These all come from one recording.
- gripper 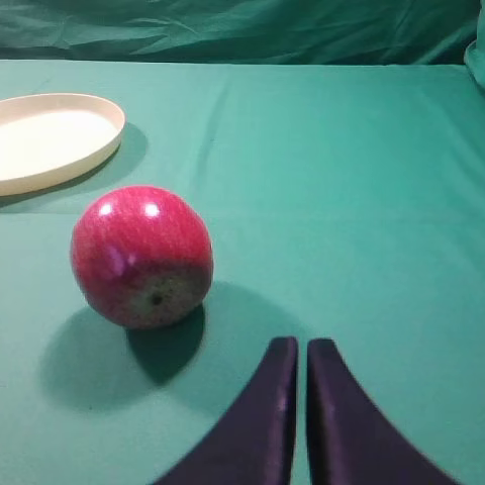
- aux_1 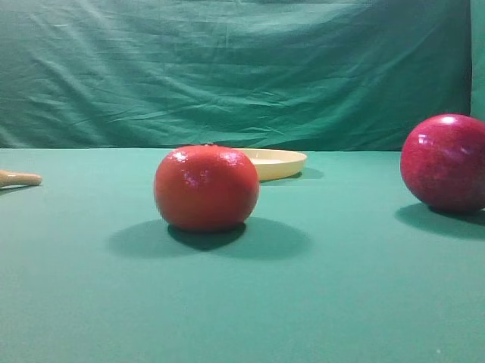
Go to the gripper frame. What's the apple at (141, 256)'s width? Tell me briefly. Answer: 76 millimetres or so.
